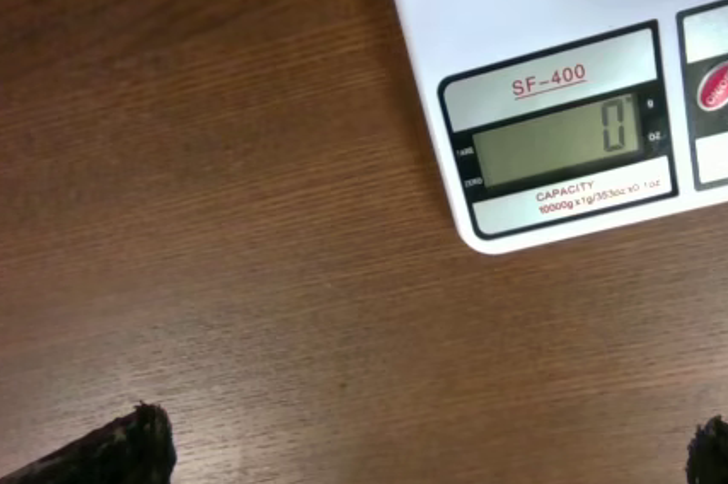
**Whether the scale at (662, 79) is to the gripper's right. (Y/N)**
Y.

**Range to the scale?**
16.9 cm.

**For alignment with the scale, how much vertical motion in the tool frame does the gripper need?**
4.5 cm up.

